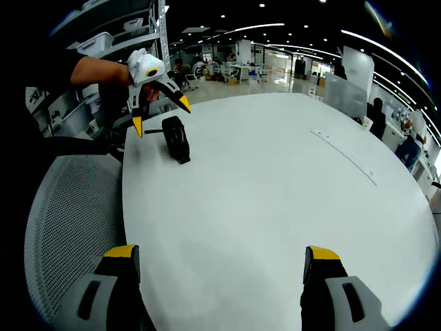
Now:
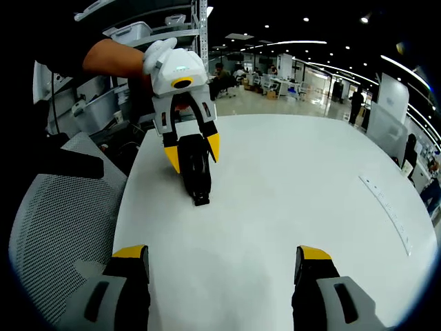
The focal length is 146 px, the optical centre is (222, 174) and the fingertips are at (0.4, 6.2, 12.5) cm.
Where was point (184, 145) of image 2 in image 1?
[166, 122]
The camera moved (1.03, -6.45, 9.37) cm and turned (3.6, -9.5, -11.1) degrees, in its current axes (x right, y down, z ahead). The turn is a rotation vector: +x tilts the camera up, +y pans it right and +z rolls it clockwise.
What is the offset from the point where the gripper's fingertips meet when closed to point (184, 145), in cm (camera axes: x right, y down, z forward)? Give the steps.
Match in image 1: (166, 122)
Lens distortion: too large to triangulate
Depth by eye: about 21.4 cm
Right of the camera: about -5.8 cm
Down from the camera: about -4.4 cm
From the fingertips = (right, down, depth) - fingertips = (-5.8, -4.4, 21.4) - (0.4, 6.2, 12.5) = (-6.2, -10.6, 8.9) cm
Is that point where the fingertips would close? no
